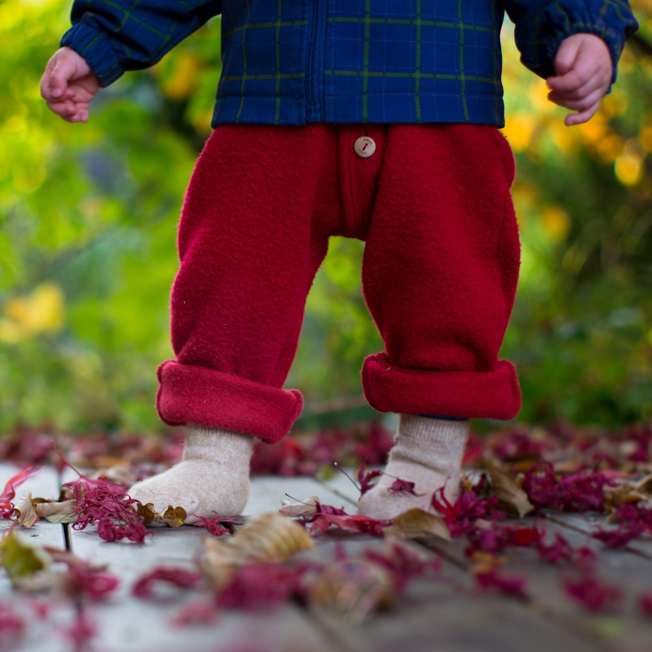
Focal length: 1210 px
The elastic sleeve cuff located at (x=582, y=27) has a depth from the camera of 36.8 inches.
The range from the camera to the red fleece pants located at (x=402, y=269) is 38.0 inches.
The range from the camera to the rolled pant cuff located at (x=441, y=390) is 37.3 inches.
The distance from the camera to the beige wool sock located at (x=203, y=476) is 37.6 inches.
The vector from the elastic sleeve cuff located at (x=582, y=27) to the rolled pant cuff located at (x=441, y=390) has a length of 11.8 inches.
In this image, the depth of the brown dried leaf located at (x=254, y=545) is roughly 31.0 inches.
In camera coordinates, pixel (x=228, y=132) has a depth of 38.7 inches.
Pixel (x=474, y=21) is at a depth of 38.1 inches.
